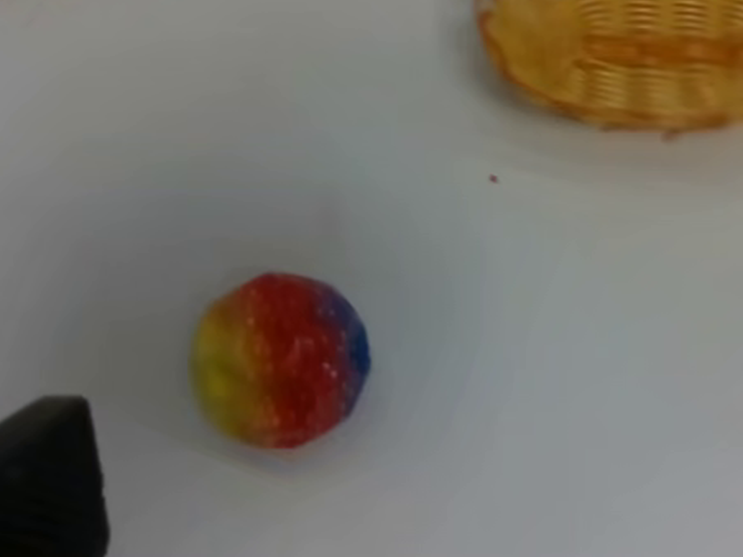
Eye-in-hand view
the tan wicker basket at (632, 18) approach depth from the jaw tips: 356 mm
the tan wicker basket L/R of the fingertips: Right
